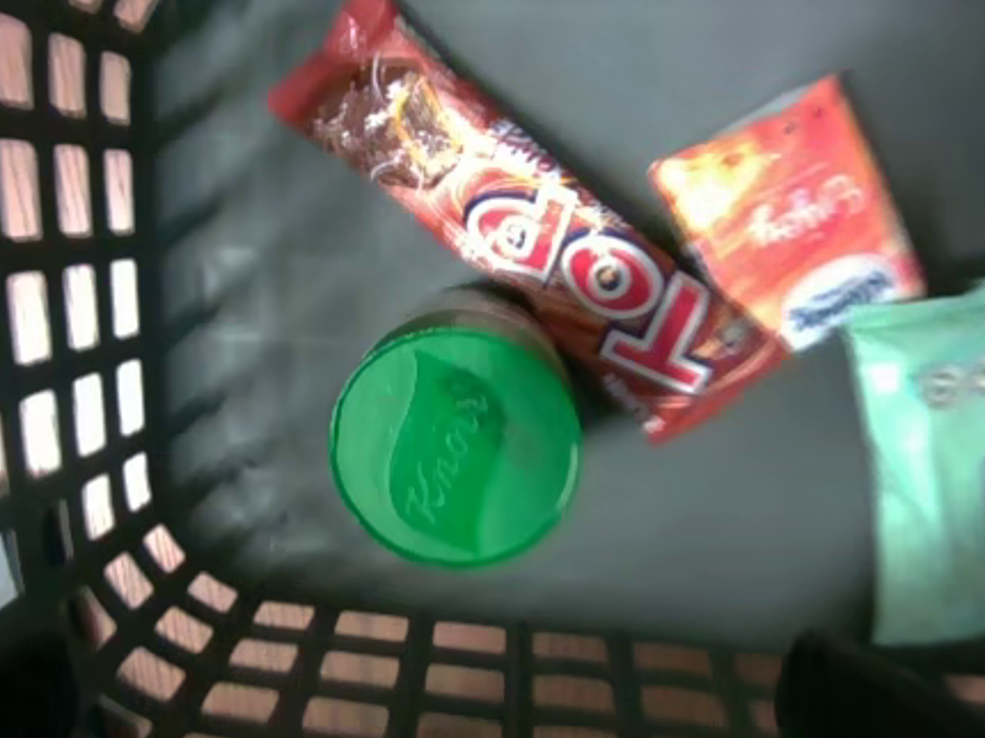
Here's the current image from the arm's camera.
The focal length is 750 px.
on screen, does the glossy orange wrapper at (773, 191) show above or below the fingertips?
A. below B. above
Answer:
B
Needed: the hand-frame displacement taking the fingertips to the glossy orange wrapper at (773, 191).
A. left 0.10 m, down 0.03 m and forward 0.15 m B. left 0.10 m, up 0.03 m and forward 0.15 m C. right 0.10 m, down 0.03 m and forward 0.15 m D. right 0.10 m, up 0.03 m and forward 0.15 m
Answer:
D
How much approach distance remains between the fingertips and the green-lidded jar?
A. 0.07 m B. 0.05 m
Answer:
A
